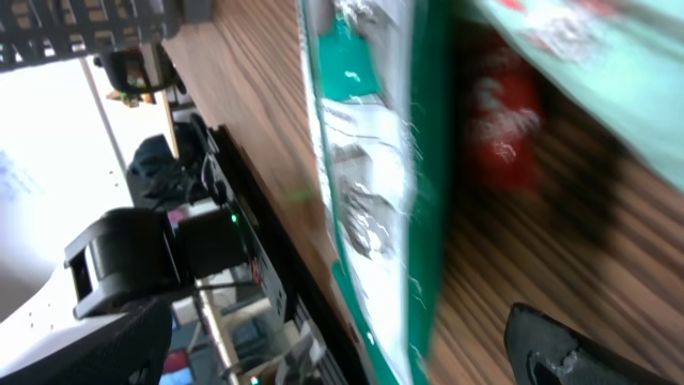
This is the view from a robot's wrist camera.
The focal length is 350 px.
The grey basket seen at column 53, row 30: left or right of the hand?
left
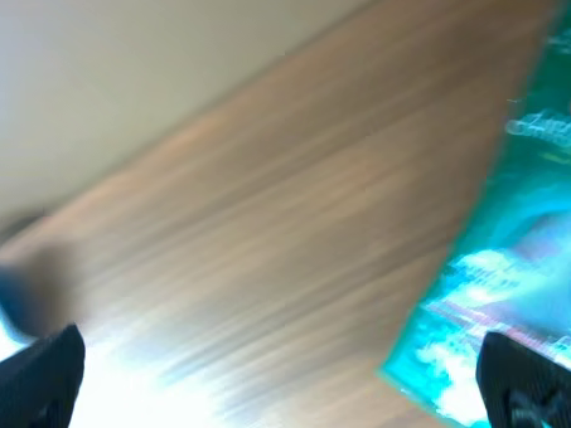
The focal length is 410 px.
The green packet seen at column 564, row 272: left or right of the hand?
right
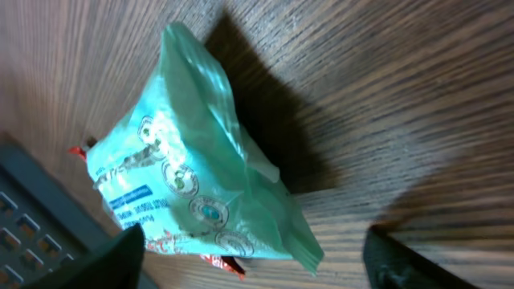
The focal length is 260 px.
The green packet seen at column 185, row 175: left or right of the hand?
left
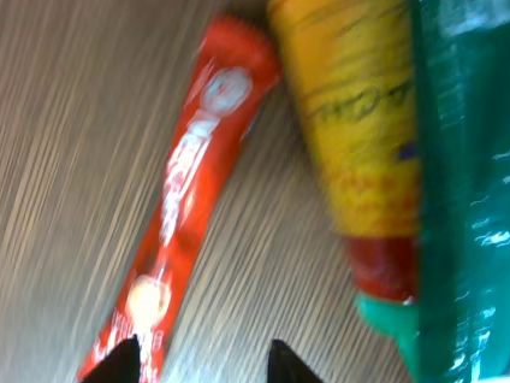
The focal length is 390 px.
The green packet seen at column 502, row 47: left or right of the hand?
right
